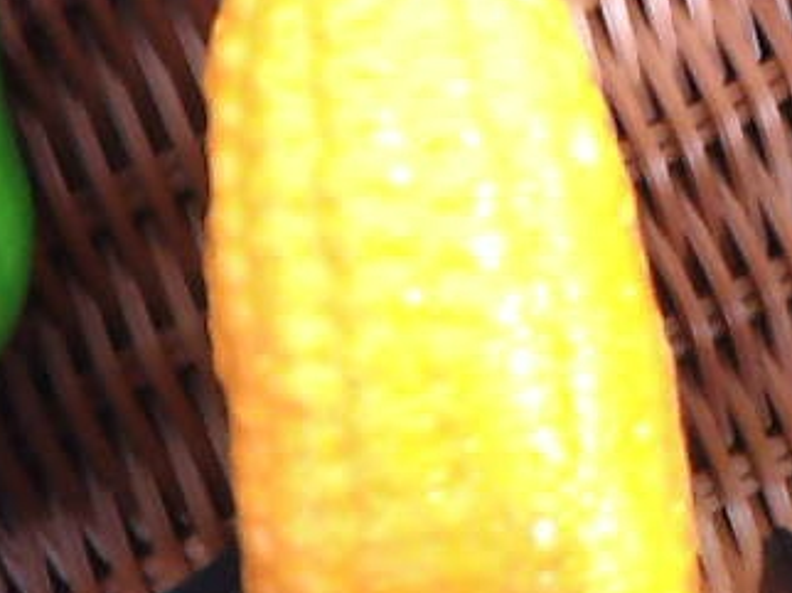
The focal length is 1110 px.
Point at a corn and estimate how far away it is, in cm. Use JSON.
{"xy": [436, 330], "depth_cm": 9.7}
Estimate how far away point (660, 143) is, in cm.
14.4
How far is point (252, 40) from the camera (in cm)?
10.2
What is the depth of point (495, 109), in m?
0.100
